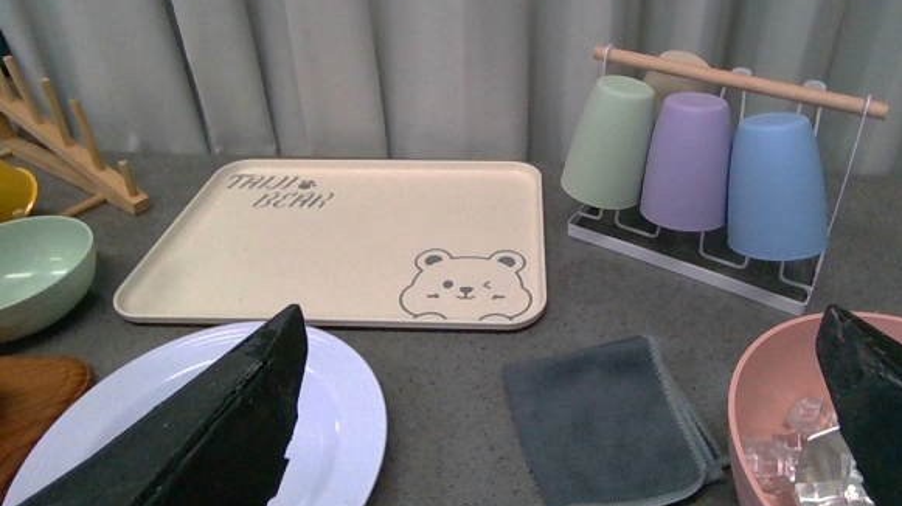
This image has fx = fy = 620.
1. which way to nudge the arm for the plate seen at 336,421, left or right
Hmm, left.
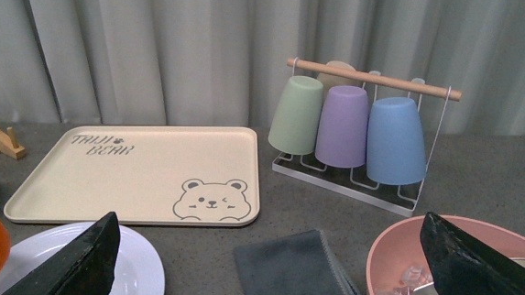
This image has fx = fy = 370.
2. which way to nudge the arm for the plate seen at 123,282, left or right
Hmm, left.
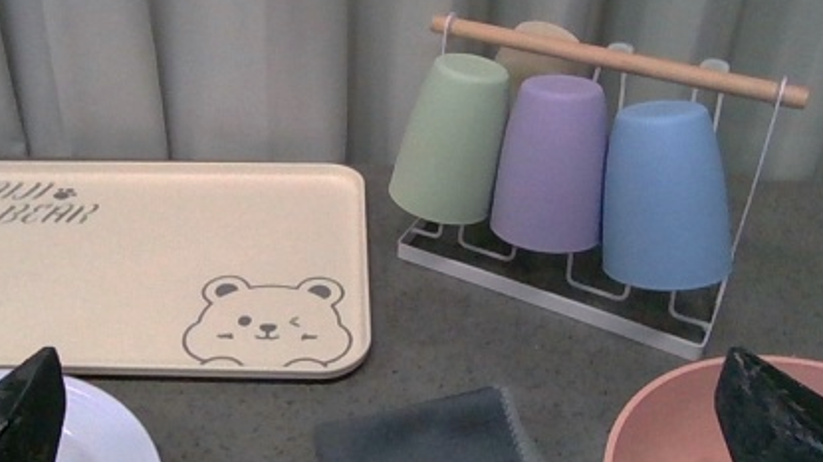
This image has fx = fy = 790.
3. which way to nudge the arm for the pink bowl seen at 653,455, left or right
Hmm, right.
